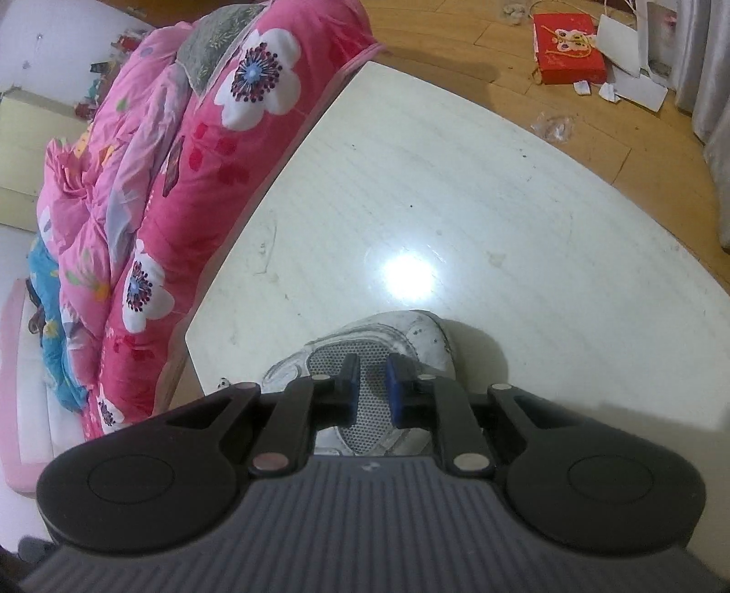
Find the depth of the hot pink quilt seen at 182,151. Give it in inches. A rough figure will do.

28 inches

Please determine whether the red box seen at 570,47 is closer to the camera than the desk seen at 456,192.

no

Of the two, the surface at 258,103 and the surface at 515,353, which is closest to the camera?

the surface at 515,353

